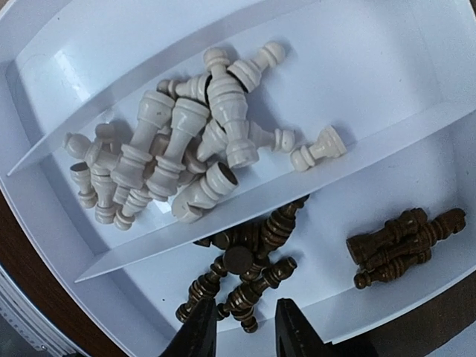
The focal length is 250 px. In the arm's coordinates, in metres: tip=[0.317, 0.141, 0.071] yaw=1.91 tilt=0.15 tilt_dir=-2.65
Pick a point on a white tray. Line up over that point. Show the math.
White tray: at (357, 59)
Going straight down, the gripper lands at: (246, 268)
Error right in the picture: about 0.059 m
Error up in the picture: about 0.105 m
Picture right, in the arm's axes = (cos(yaw), sin(yaw)) = (cos(1.91), sin(1.91)) = (-0.333, 0.943)
Picture up, in the arm's axes = (-sin(yaw), cos(yaw)) = (-0.943, -0.333)
Move = error right * picture right + error up * picture up = 0.059 * (-0.333, 0.943) + 0.105 * (-0.943, -0.333) = (-0.119, 0.021) m
Goal = tip + move = (0.317, 0.141) + (-0.119, 0.021) = (0.198, 0.162) m
Length of the move = sqrt((-0.119)^2 + 0.021^2) = 0.121 m
Lined up to begin with (within 0.02 m)? 0.121 >= 0.02, so no
